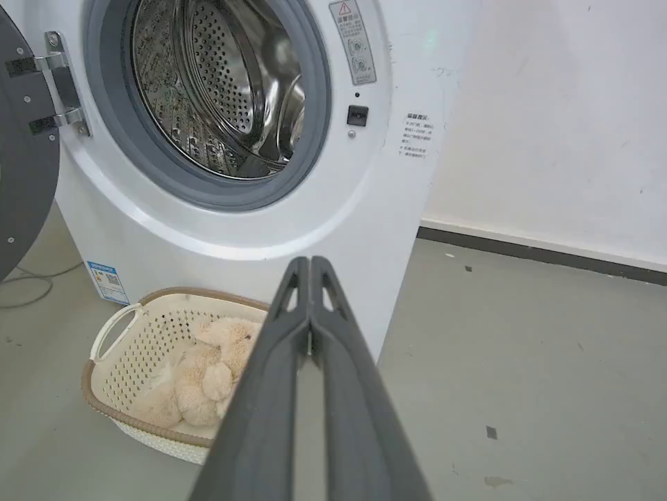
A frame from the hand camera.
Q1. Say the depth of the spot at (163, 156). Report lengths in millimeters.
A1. 527 mm

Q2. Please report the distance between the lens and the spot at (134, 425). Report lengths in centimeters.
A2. 40.3 cm

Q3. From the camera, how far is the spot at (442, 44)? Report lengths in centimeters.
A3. 32.4 cm

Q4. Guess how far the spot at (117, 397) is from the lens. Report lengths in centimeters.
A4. 51.1 cm

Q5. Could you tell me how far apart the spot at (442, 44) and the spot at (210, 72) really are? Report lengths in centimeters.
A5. 58.6 cm

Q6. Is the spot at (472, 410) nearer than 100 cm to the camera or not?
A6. yes

